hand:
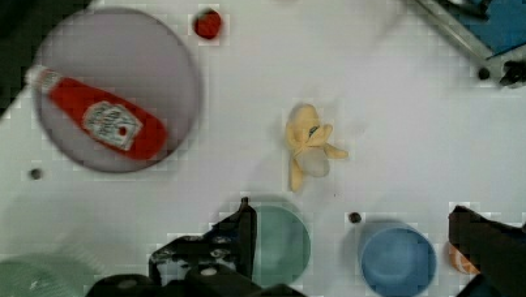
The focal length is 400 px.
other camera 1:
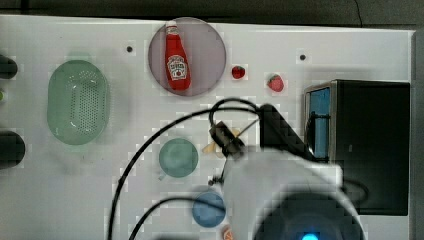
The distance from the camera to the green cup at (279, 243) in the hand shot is 59.5 cm.
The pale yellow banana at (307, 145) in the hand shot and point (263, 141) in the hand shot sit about 6.7 cm from each other.
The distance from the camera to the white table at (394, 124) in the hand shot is 62.0 cm.
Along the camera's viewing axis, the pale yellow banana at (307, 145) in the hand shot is 60.5 cm out.
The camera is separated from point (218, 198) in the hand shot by 59.6 cm.
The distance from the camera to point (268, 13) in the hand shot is 61.1 cm.
